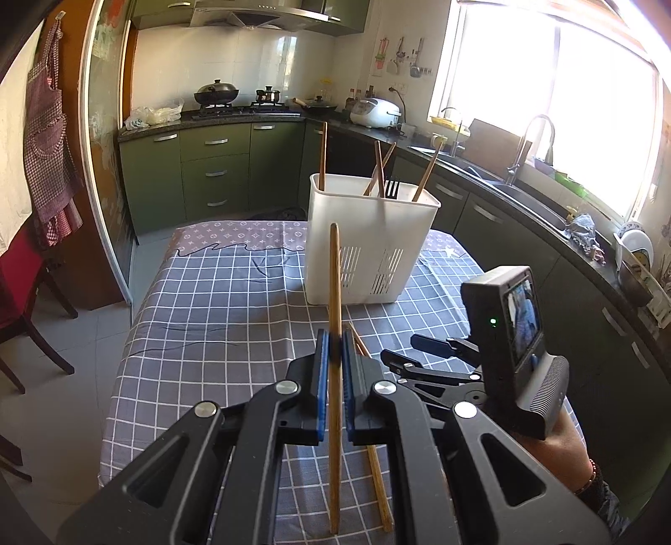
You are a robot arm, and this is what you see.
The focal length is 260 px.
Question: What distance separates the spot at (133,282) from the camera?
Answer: 118.3 cm.

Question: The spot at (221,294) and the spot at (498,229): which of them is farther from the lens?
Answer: That's the spot at (498,229).

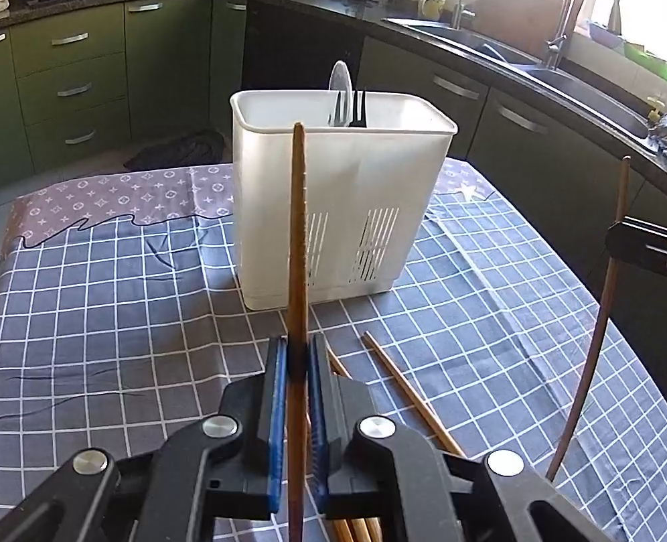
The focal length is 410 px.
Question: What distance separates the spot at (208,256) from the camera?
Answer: 35.5 cm.

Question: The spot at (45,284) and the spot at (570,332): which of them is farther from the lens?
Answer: That's the spot at (570,332).

